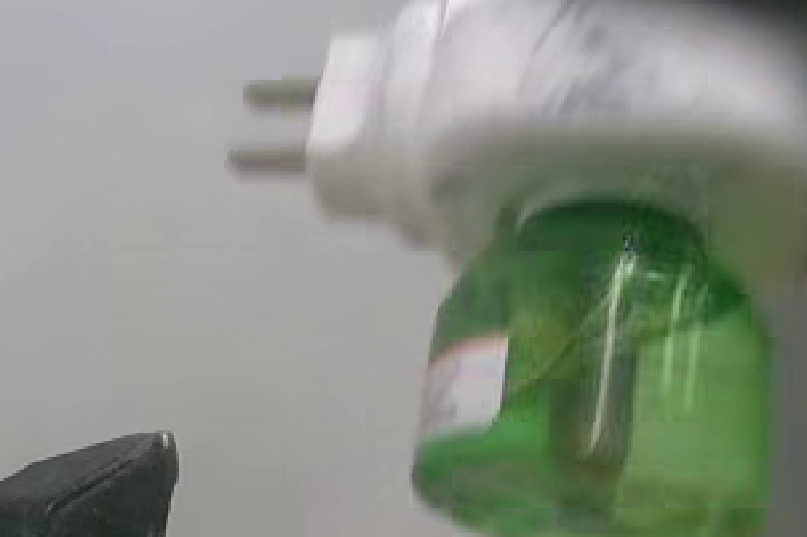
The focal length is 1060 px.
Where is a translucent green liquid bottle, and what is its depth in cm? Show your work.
Pixel: (597, 404)
Edges: (431, 360), (768, 395)
Size in pixels = √((768 - 431)² + (395 - 360)²) = 339 px
Physical size ≈ 3.6 cm
Depth = focal length · physical size / size in pixels = 1060 · 3.6 / 339 = 11.3 cm
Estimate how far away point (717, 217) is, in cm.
11.1
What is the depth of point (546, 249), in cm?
11.1
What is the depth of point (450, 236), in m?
0.122
